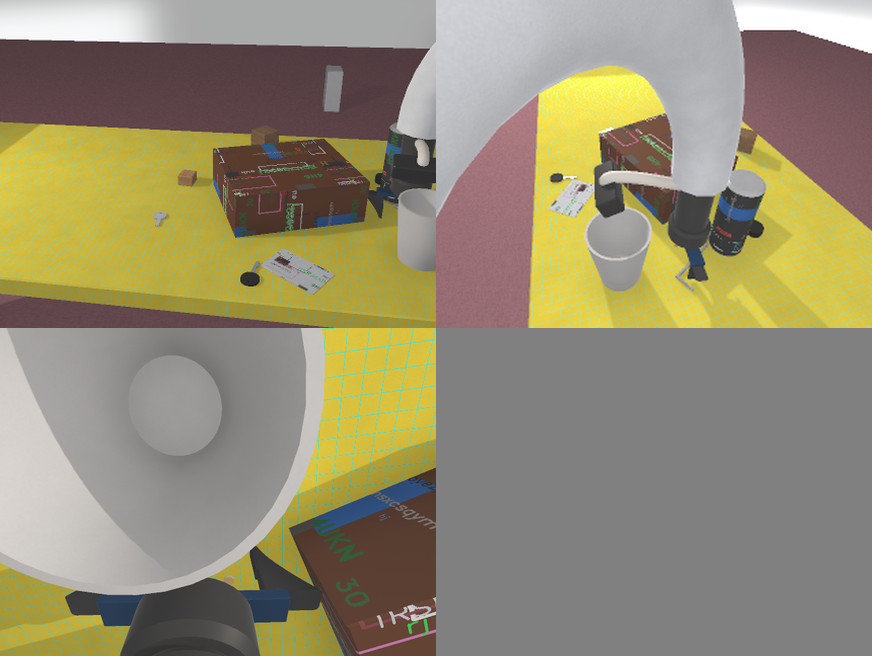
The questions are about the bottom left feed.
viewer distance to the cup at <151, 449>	122 mm
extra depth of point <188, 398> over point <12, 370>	58 mm
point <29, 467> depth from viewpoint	62 mm
